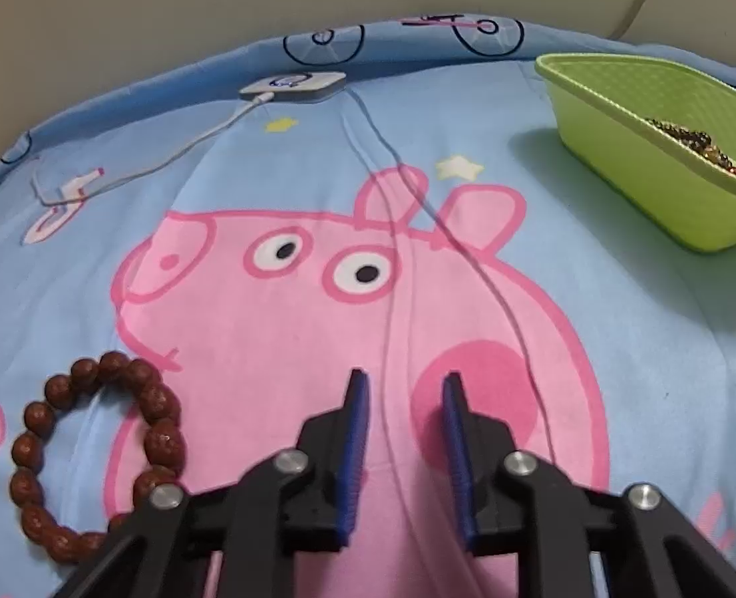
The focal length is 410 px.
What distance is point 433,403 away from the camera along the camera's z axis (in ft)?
0.419

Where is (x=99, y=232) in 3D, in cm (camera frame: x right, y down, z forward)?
(-18.0, -4.3, 22.9)

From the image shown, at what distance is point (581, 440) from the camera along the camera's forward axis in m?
0.110

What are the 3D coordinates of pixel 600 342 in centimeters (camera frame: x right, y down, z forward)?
(8.4, 1.6, 13.1)

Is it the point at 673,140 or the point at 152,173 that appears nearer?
the point at 673,140

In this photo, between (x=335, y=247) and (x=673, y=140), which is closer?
(x=673, y=140)

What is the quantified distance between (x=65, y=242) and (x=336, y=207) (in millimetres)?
201

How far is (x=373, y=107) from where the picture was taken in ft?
0.945

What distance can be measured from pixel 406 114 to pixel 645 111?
0.617 ft

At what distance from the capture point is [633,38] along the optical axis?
0.313 meters

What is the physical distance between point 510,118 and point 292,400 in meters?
0.235

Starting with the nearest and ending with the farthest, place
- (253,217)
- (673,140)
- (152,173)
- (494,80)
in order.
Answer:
(673,140)
(253,217)
(152,173)
(494,80)

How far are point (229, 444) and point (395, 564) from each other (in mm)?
66

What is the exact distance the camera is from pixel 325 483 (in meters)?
0.077

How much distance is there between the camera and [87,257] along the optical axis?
21.2 cm

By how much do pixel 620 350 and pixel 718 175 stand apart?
3.16 inches

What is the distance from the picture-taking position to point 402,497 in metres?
0.108

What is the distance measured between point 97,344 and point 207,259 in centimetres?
7.0

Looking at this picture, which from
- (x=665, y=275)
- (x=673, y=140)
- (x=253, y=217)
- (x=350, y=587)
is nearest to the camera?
(x=350, y=587)

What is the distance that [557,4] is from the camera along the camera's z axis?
306mm

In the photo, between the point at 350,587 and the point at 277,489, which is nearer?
the point at 277,489

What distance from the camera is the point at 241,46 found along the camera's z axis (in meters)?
0.348

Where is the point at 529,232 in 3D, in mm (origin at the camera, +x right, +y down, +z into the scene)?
(73, -30, 174)
